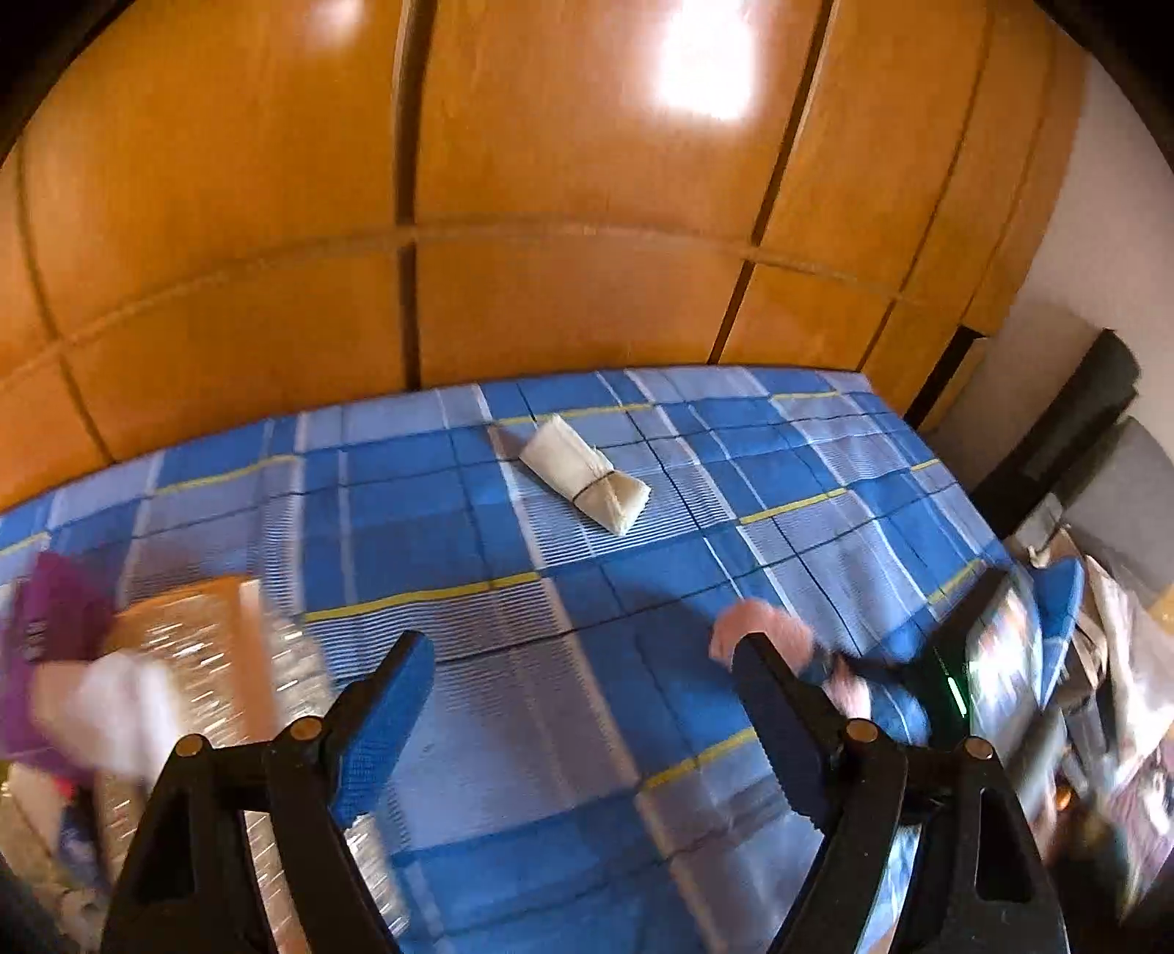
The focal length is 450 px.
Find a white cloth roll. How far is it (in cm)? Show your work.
Pixel: (584, 481)
Edges: (533, 433), (637, 518)
Size in pixels = sqrt((637 - 533)^2 + (518 - 433)^2) = 134 px
True size ≈ 10.6 cm
Depth = focal length * true size / size in pixels = 450 * 10.6 / 134 = 35.6 cm
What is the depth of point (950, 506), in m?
0.47
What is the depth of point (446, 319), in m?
0.39
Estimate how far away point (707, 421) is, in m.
0.46
